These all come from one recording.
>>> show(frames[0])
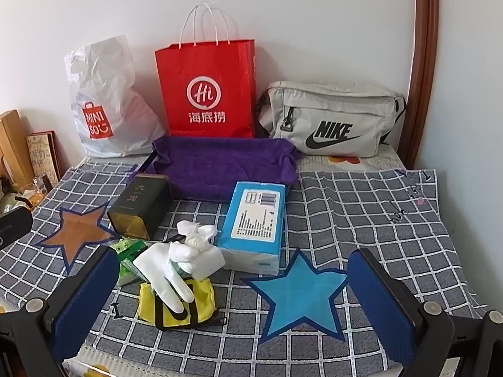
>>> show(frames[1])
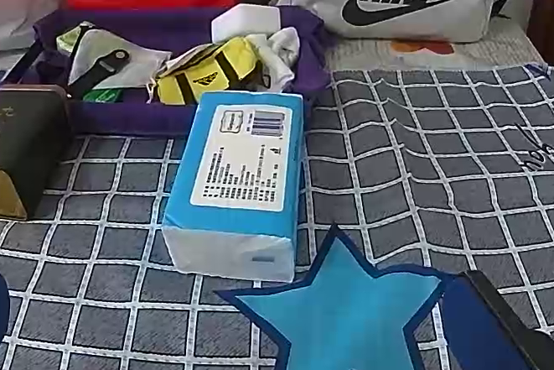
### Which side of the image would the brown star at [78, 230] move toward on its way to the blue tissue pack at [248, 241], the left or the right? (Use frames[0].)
right

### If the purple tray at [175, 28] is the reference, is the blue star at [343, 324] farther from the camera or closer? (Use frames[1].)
closer

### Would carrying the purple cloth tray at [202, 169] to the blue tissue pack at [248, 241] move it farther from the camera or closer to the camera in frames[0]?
closer

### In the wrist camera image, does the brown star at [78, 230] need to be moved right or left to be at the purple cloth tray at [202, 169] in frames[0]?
right

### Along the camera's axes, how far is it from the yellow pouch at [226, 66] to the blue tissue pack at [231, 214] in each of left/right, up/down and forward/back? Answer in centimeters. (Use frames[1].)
0.3 right, 11.9 down, 18.1 back

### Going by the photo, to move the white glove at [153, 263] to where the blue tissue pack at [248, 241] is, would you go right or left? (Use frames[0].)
right

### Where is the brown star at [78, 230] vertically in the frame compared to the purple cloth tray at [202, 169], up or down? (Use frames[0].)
down

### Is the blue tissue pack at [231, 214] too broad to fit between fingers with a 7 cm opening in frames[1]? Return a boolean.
True

